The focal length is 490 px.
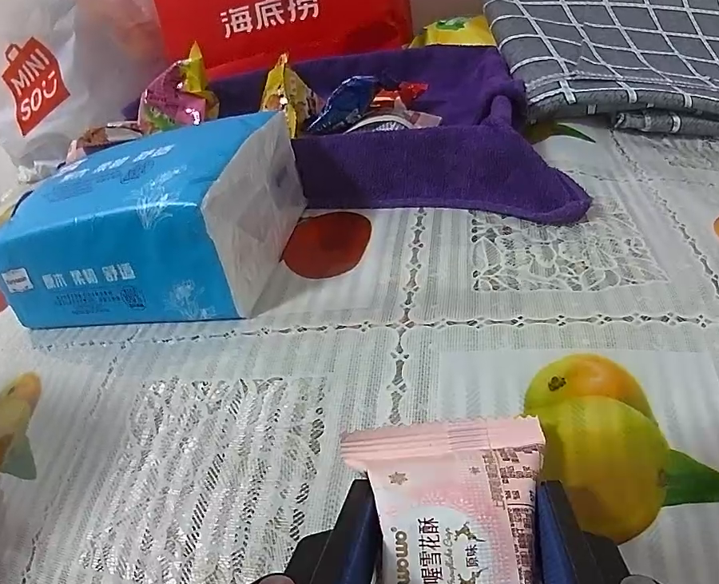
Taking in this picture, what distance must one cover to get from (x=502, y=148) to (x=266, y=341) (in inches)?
5.16

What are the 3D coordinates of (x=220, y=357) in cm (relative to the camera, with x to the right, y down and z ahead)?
(-5.3, 2.3, 18.1)

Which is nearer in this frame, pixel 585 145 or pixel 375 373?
pixel 375 373

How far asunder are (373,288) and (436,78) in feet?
0.81

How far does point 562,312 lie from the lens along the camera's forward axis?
16.4cm

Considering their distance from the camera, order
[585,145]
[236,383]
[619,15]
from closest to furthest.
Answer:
1. [236,383]
2. [585,145]
3. [619,15]

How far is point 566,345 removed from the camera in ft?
0.50

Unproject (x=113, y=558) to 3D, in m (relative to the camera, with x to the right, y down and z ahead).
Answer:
(-0.080, 0.075, 0.121)

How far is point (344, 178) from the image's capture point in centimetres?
24.1

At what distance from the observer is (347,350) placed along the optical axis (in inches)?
6.70

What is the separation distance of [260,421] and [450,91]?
11.21 inches

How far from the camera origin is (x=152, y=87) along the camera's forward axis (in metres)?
0.34

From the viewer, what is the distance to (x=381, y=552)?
9.6 cm

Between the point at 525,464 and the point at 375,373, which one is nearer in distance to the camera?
the point at 525,464

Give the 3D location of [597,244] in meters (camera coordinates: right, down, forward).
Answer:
(0.101, -0.023, 0.193)

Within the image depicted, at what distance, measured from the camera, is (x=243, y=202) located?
19.4 cm

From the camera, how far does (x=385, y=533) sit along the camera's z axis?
97 mm

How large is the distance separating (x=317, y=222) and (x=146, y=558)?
170 millimetres

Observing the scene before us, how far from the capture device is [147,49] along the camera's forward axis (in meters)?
0.44

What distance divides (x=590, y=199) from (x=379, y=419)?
0.14 m

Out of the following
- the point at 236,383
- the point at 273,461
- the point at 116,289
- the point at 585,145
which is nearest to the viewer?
the point at 273,461

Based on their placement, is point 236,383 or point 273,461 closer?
point 273,461

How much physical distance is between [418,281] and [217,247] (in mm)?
78
